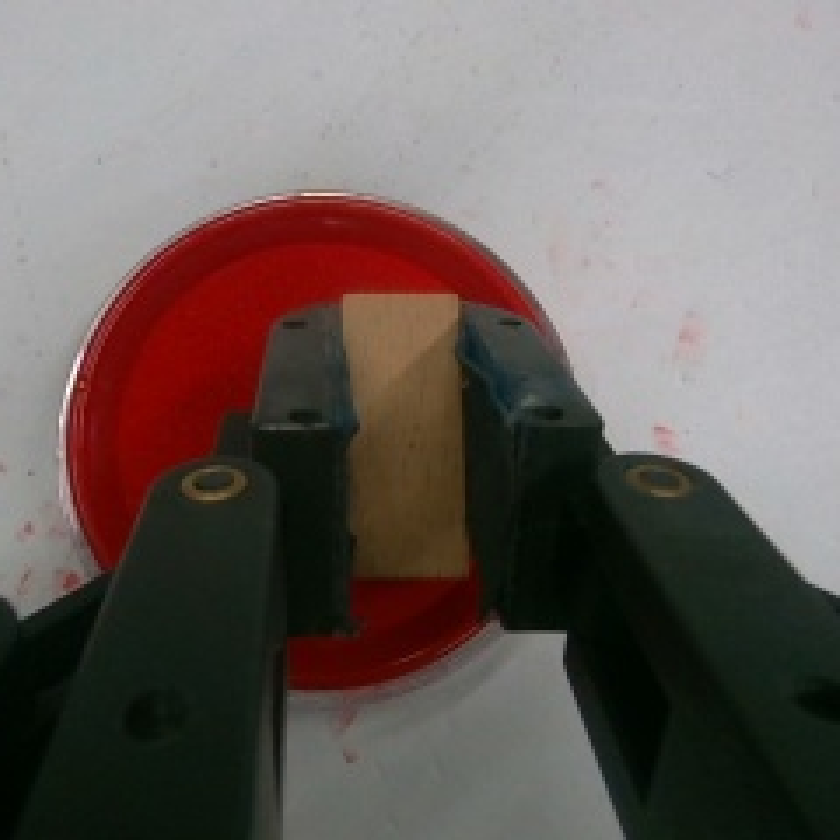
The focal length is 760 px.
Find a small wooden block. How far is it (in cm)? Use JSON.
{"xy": [400, 327], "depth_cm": 10.3}
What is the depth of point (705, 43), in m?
0.143
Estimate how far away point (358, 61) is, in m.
0.142
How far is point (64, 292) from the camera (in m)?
0.132
